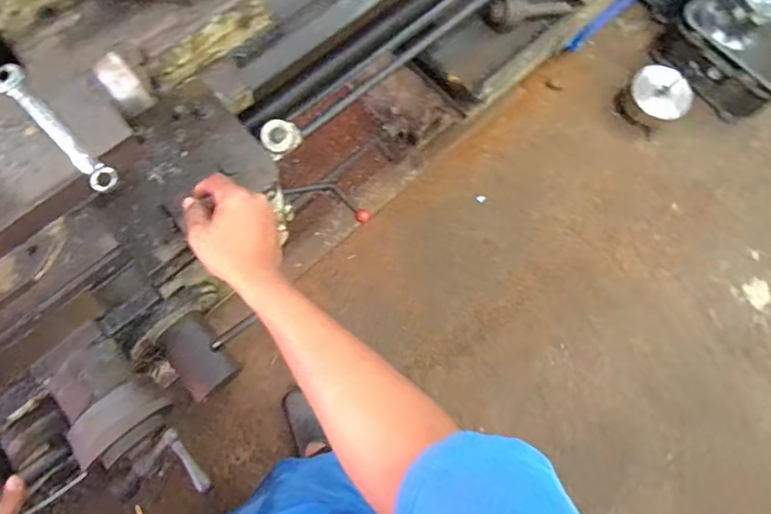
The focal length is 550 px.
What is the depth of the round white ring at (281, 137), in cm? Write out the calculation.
Edges: (265, 148), (295, 124)
Physical size: about 5.7 cm
Apparent size = sqrt((295 - 265)^2 + (148 - 124)^2) = 38 px
Distance from the camera = focal length * physical size / apparent size = 550 * 5.7 / 38 = 82.5 cm
